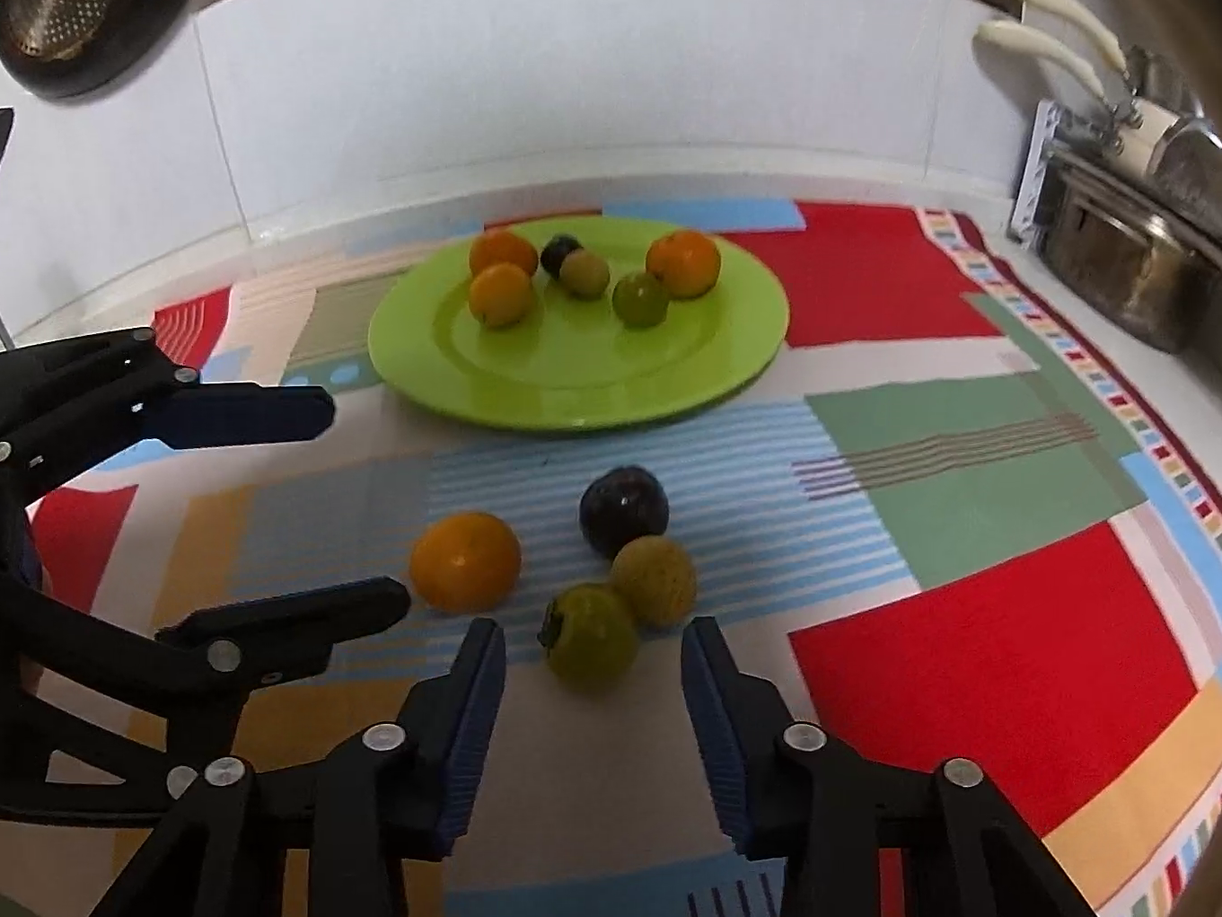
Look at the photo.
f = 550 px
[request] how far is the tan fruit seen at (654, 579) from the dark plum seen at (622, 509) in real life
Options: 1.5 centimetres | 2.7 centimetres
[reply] 2.7 centimetres
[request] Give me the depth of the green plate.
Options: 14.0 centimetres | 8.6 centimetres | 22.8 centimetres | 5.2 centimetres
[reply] 22.8 centimetres
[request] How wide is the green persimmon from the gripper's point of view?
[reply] 2.6 centimetres
